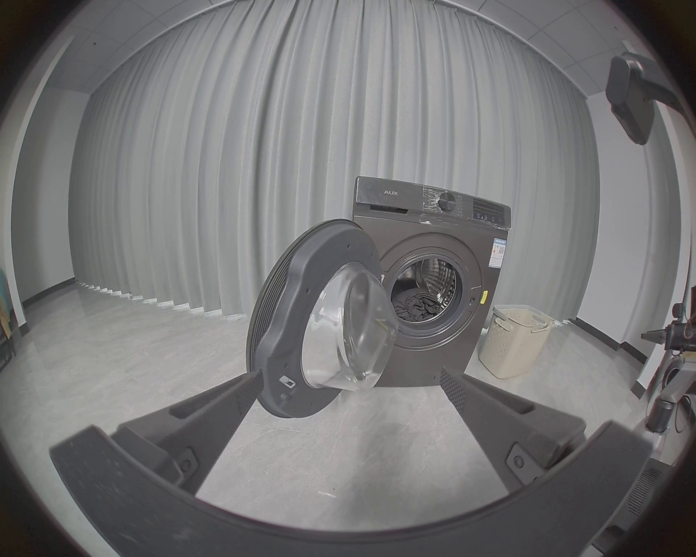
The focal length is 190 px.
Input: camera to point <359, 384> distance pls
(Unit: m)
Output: Estimated at 0.312 m.
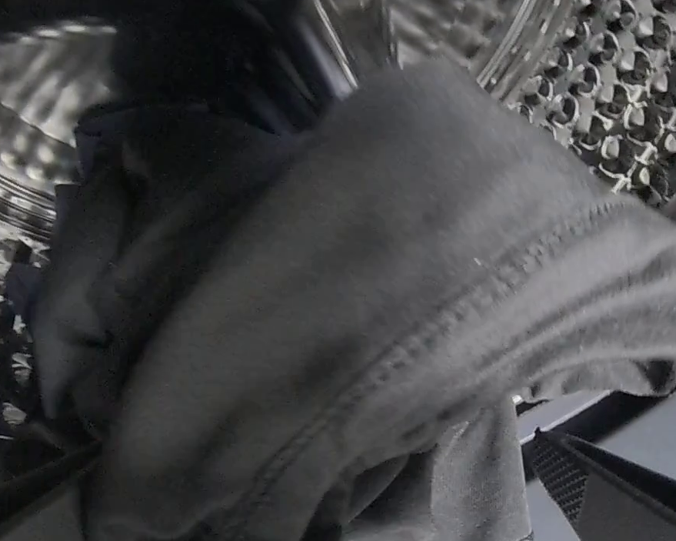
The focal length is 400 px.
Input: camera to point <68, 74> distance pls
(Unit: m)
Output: Estimated at 0.196 m.
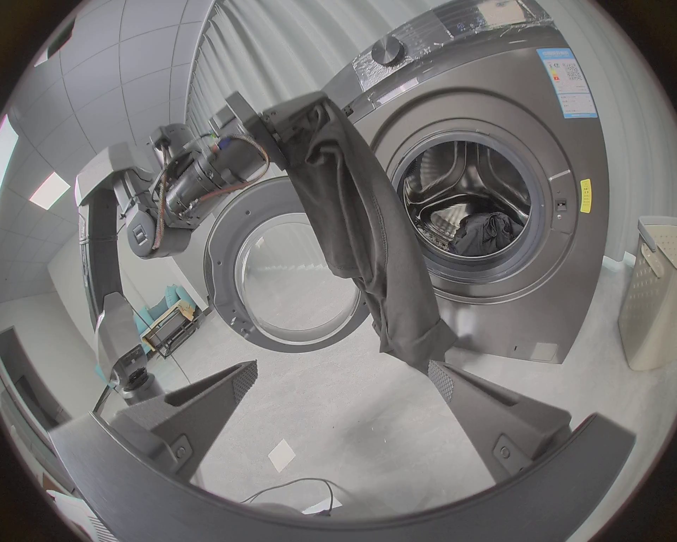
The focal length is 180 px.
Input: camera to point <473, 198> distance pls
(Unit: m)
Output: Estimated at 0.495 m.
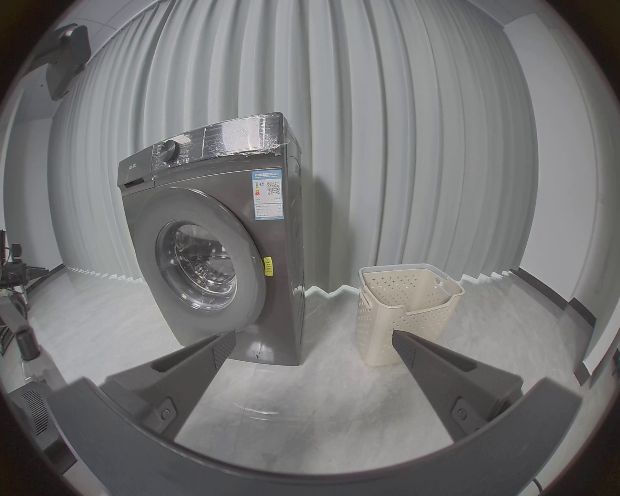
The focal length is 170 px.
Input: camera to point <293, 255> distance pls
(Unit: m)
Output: Estimated at 0.436 m.
